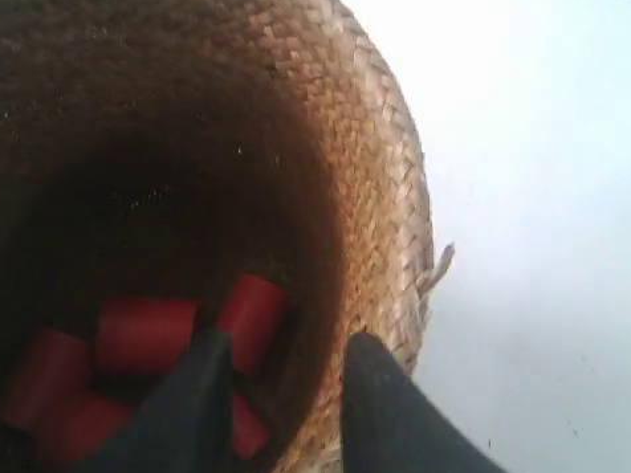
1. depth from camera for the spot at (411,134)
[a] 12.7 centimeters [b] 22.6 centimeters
b
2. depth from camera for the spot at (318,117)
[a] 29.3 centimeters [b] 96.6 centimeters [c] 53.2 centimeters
a
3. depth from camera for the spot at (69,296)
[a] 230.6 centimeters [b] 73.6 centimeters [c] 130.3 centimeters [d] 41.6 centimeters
d
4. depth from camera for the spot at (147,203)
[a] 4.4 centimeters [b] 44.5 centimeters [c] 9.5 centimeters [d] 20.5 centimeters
b
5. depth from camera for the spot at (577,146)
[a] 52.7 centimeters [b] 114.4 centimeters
a
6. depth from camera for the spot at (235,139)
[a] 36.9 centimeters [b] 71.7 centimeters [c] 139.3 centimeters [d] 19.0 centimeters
a
